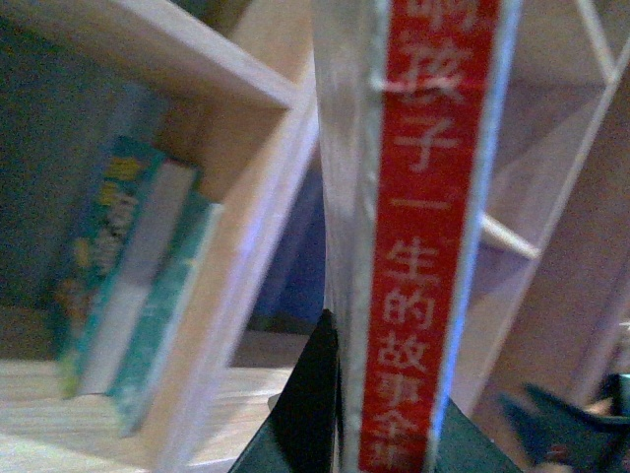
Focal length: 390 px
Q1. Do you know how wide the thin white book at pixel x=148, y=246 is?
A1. ~3 centimeters

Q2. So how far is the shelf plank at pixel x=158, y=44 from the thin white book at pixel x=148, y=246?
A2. ~17 centimeters

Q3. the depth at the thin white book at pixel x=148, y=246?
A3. ~36 centimeters

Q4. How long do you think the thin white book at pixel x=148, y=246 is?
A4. ~24 centimeters

